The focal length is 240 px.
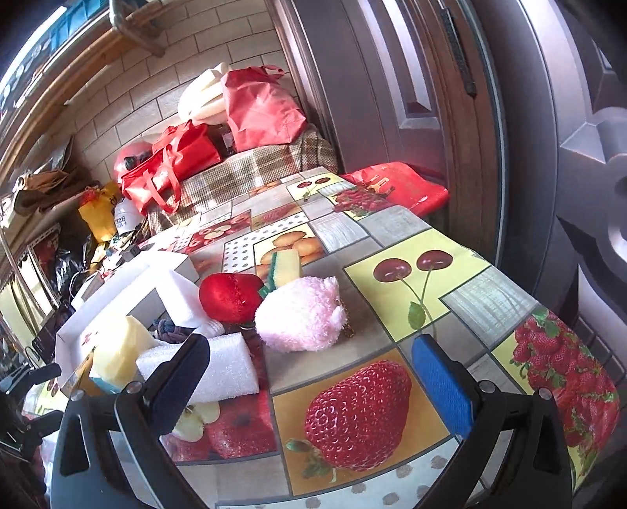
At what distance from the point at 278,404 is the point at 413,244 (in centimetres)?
21.6

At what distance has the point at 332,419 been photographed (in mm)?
135

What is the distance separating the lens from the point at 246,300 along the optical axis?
8.04 inches

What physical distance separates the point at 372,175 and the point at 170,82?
105.5cm

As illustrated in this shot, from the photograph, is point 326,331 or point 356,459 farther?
point 326,331

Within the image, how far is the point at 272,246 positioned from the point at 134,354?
0.262 meters

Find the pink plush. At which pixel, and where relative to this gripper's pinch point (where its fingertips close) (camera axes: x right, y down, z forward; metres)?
(301, 317), offset (-0.007, 0.001, 0.041)

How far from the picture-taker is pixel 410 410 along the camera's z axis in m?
0.122

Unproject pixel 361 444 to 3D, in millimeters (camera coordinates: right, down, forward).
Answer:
(31, 109, 115)

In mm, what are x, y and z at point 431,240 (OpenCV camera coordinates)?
(139, -29, 253)

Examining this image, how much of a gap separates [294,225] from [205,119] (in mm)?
705

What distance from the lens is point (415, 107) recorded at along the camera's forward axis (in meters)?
0.510

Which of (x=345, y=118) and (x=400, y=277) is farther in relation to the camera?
(x=345, y=118)

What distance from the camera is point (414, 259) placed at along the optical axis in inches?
9.36

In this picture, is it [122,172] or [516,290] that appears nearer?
[516,290]

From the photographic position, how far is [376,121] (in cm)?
71.8

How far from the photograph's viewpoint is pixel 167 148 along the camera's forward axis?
0.662 meters

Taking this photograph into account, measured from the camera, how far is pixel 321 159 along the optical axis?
75.3 cm
